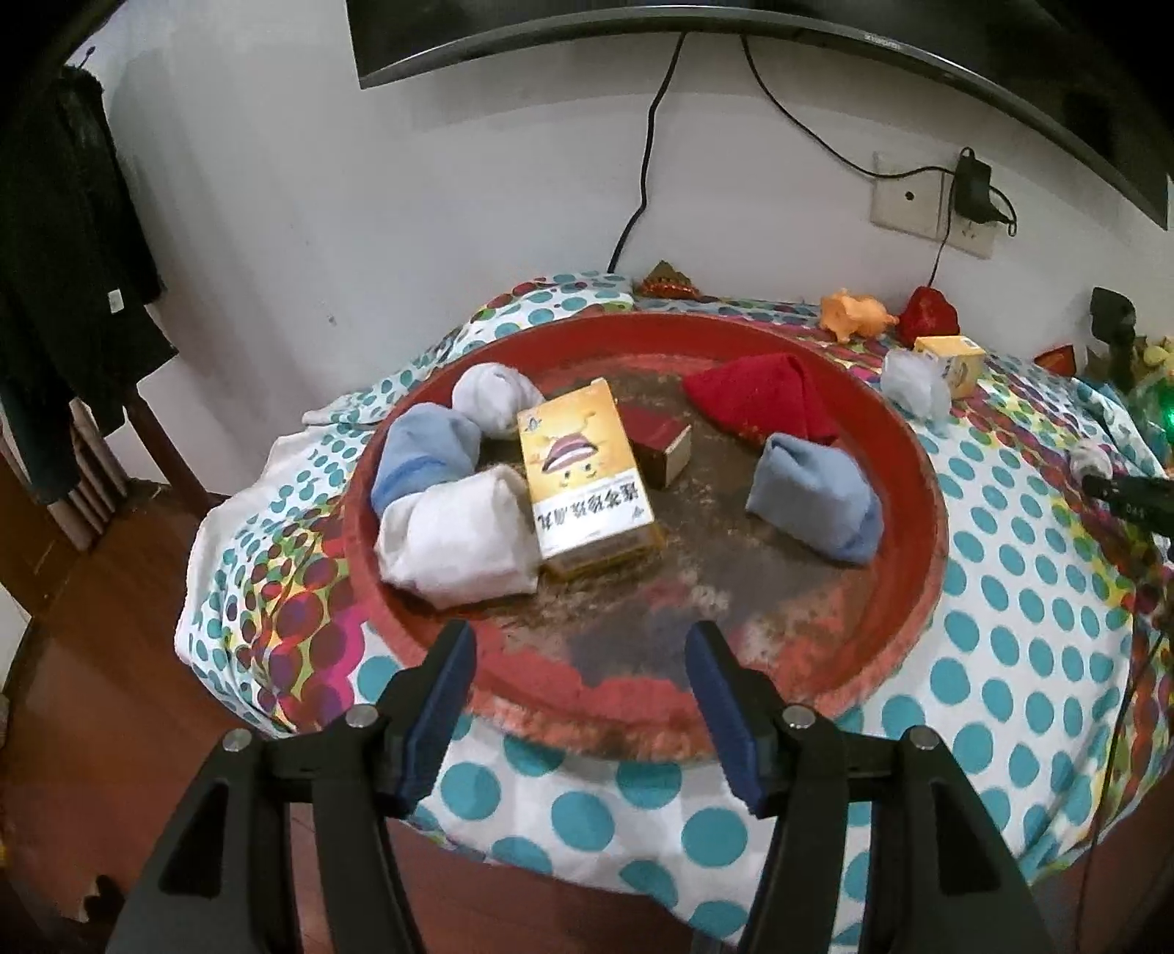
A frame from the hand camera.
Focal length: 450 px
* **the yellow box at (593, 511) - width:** 4.9 cm
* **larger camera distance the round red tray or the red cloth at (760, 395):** the red cloth
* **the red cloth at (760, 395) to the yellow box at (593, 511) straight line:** 12.8 cm
